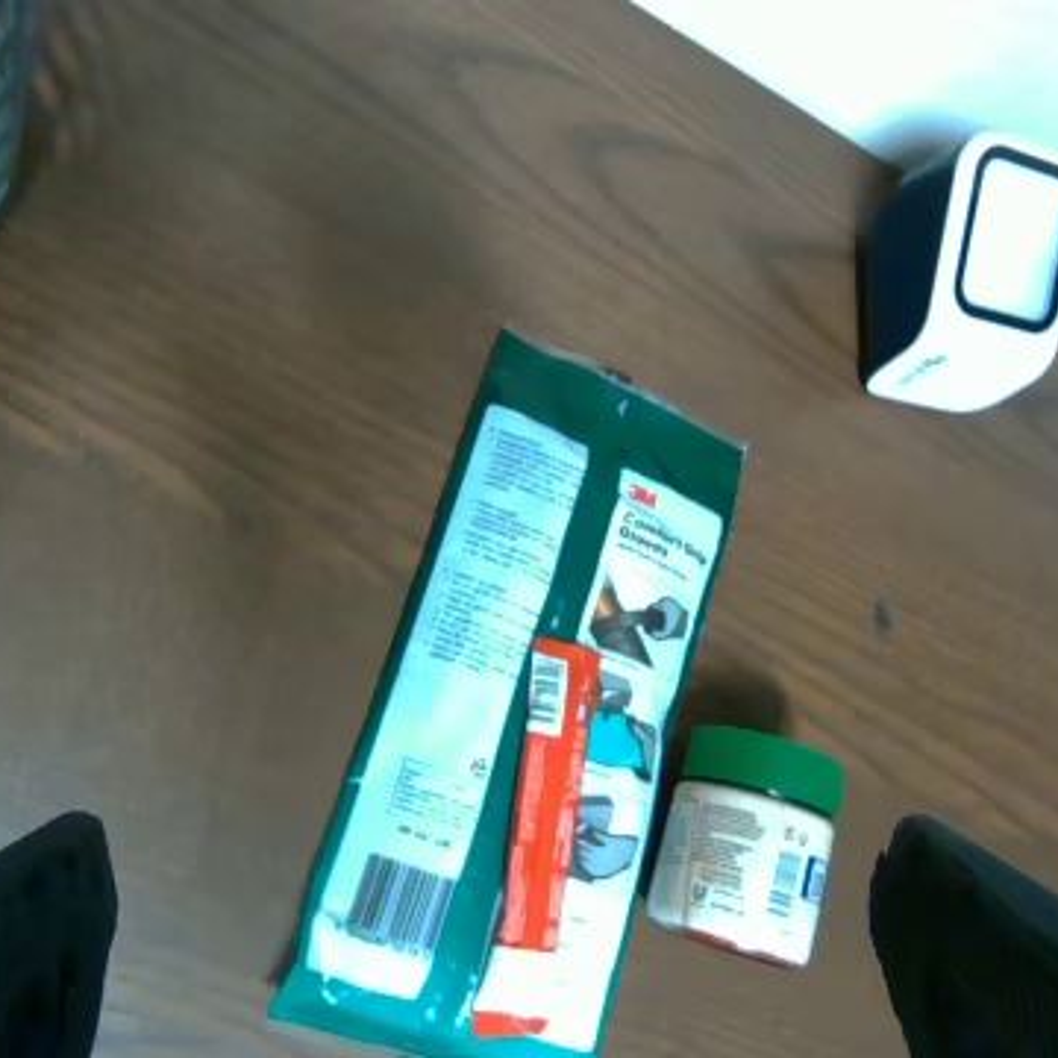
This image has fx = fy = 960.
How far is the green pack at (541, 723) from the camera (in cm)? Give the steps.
Real span ~ 12.9 cm
Edge pixels: (383, 673), (660, 761)
Span in pixels = sqrt((660 - 383)**2 + (761 - 673)**2) = 291 px
Distance = focal length * real span / span in pixels = 960 * 12.9 / 291 = 42.6 cm
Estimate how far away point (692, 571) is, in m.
0.449
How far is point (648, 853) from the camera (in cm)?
41.8
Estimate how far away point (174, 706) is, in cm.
36.5
